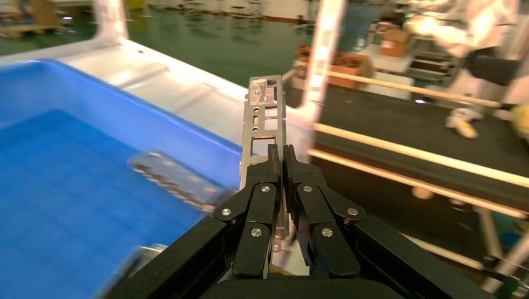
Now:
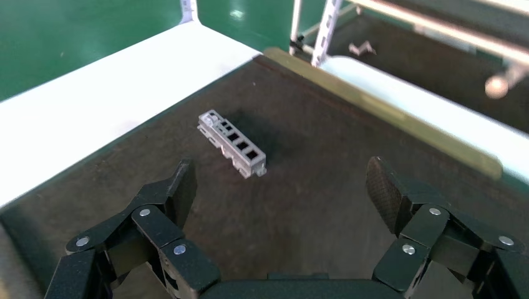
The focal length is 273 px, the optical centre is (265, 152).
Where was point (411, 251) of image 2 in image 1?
on the gripper
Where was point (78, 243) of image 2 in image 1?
on the gripper
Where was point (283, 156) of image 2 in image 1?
out of view
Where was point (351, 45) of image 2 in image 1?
hidden
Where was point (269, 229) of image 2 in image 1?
out of view
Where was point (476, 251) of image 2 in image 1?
on the gripper
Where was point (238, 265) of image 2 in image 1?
out of view
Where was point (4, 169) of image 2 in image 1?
out of view
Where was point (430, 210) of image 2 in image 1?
on the gripper
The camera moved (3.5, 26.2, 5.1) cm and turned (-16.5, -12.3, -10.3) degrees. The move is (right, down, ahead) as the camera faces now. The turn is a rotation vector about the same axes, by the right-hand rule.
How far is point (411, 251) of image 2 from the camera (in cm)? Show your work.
In image 1: it moves with the camera, so can't triangulate
Depth by eye ≈ 8.3 cm
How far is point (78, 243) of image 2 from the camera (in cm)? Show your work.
In image 1: it moves with the camera, so can't triangulate
Depth by eye ≈ 9.1 cm
